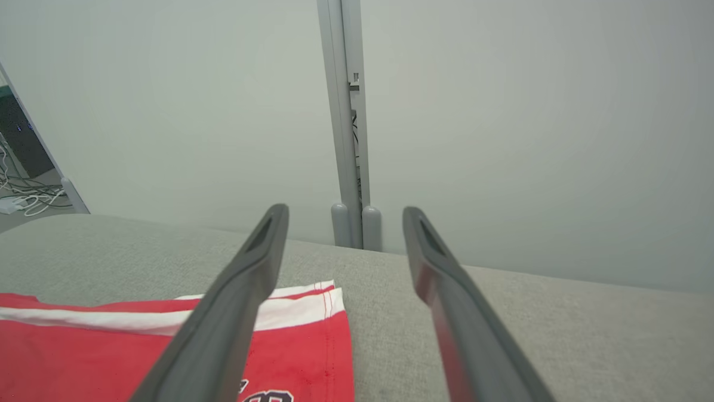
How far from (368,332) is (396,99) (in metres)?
0.370

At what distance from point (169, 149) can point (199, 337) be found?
0.792 meters

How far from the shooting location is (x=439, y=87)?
450 mm

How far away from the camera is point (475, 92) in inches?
17.19

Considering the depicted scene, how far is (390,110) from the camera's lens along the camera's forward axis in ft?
1.612

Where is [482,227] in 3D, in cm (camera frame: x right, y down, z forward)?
(23.1, 4.9, 54.9)

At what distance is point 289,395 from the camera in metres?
0.188

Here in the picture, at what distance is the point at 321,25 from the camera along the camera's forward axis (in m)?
0.455

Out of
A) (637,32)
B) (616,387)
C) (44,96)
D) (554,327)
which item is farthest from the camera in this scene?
(44,96)

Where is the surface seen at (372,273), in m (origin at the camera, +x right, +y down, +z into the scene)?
(0.015, 0.074, 0.303)

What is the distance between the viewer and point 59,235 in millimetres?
406

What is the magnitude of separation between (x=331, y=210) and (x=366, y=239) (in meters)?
0.099

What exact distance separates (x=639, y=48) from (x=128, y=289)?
64.8cm

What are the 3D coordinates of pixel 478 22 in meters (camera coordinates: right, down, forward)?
(0.164, -0.242, 0.392)

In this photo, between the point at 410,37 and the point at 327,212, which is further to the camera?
the point at 327,212

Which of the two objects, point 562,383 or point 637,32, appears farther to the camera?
point 637,32

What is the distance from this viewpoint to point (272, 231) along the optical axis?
90mm

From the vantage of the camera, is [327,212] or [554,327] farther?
[327,212]

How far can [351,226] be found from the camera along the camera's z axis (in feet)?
2.132

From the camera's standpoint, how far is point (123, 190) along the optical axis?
86.6 centimetres

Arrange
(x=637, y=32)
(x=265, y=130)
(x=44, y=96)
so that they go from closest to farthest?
(x=637, y=32) → (x=265, y=130) → (x=44, y=96)

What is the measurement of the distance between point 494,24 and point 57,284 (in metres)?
0.616

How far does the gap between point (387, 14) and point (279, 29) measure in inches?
7.21
